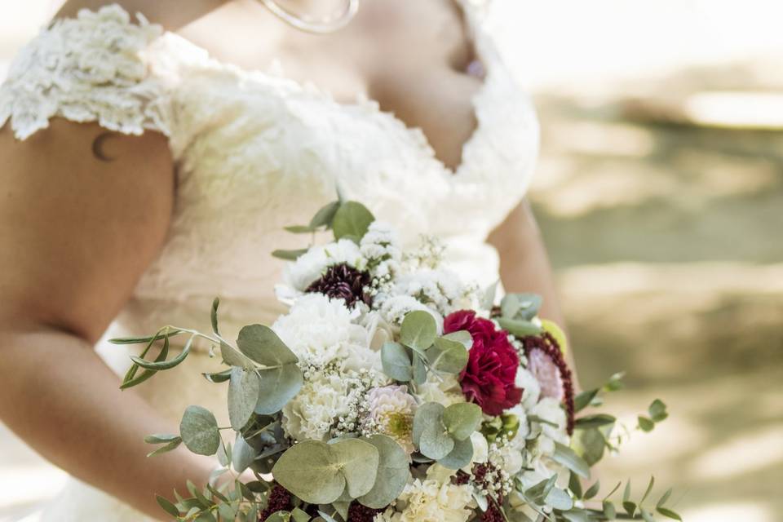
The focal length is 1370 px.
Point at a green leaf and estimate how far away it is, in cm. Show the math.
Position in the image: (387, 473)
Opposite edges: (380, 508), (392, 439)
Apparent span = √((392 - 380)² + (508 - 439)²) = 70 px
Actual span ≈ 4.6 cm
Depth = focal length · actual span / apparent span = 1370 · 4.6 / 70 = 90.0 cm
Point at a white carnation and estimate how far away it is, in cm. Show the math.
Position in the image: (323, 331)
Opposite edges: (278, 317), (373, 352)
Apparent span = √((373 - 278)² + (352 - 317)²) = 101 px
Actual span ≈ 7.1 cm
Depth = focal length · actual span / apparent span = 1370 · 7.1 / 101 = 96.3 cm
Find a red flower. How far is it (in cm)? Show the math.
Position in the image: (487, 364)
Opposite edges: (467, 310), (503, 410)
Apparent span = √((503 - 467)² + (410 - 310)²) = 106 px
Actual span ≈ 7.5 cm
Depth = focal length · actual span / apparent span = 1370 · 7.5 / 106 = 96.9 cm
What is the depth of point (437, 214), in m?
1.422
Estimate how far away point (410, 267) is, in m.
1.055
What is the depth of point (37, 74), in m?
1.211
